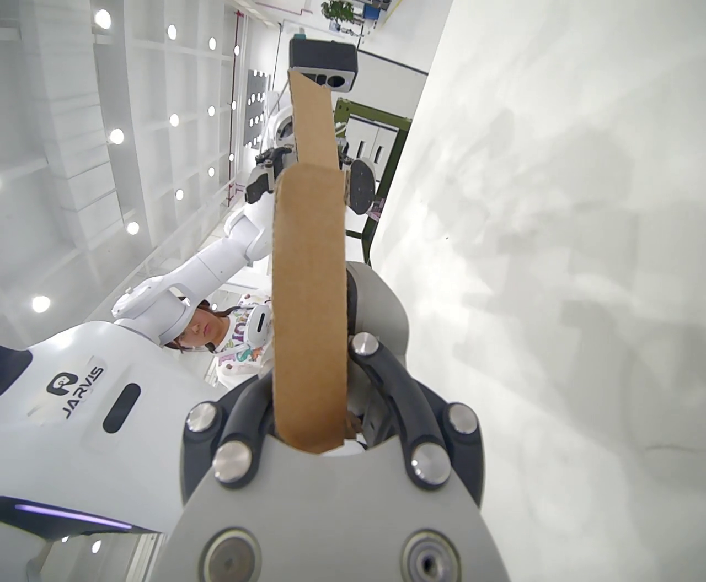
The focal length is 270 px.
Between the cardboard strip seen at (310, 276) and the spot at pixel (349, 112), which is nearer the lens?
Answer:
The nearer one is the cardboard strip seen at (310, 276).
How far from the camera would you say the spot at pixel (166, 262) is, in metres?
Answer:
Looks like 5.59 m.
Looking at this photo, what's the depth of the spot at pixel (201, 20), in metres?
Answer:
Maybe 4.62 m.
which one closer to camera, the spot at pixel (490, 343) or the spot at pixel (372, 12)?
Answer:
It's the spot at pixel (490, 343).
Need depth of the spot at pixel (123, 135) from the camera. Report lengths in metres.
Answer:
I'd estimate 4.11 m.
